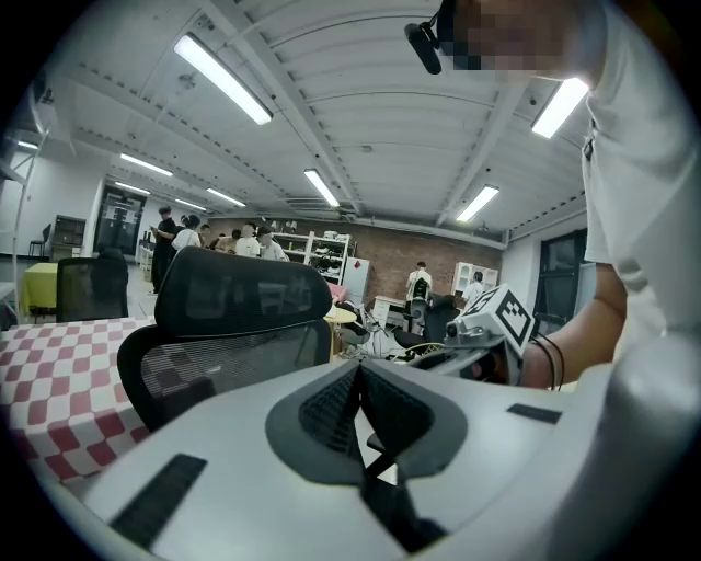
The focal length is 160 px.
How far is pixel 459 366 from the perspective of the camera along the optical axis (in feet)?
0.447

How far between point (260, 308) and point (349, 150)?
2642 mm

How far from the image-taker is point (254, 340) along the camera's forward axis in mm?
345

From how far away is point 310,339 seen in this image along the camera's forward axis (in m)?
0.498

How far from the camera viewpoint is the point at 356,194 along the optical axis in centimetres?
341.2

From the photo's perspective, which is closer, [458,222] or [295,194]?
[458,222]

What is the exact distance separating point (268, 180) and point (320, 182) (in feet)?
5.900

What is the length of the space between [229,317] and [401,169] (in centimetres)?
290.7

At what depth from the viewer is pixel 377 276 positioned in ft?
14.056

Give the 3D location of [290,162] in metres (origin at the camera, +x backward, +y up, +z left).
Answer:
(-2.543, 2.137, 1.162)

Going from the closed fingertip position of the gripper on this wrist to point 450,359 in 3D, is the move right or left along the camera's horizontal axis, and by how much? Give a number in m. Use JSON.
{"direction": "right", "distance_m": 0.097}

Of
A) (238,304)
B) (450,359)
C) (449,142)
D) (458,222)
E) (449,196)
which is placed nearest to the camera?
(450,359)

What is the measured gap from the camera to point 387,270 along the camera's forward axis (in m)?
4.218

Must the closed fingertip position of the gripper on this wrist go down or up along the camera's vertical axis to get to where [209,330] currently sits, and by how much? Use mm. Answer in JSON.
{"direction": "down", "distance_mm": 32}

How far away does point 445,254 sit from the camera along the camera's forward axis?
3.853 m

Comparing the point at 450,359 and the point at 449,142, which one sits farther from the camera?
the point at 449,142

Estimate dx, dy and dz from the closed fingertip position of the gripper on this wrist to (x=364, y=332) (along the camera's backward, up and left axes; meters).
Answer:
(-1.919, -0.620, -0.115)

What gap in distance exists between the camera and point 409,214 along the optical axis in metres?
3.875

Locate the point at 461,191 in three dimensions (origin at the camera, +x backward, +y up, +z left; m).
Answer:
(-2.089, 1.350, -1.637)

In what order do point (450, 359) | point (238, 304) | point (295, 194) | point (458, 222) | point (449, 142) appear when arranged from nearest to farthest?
point (450, 359)
point (238, 304)
point (449, 142)
point (458, 222)
point (295, 194)

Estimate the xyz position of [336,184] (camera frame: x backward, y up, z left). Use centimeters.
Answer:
(-314.6, 197.2, 36.6)

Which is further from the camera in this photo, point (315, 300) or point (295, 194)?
point (295, 194)

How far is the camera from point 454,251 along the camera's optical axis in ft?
12.438

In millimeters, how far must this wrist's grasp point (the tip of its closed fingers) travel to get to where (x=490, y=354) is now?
144

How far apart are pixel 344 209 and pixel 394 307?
2.726m

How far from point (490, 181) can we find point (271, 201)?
4.866 m

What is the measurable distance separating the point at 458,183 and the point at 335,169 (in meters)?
1.926
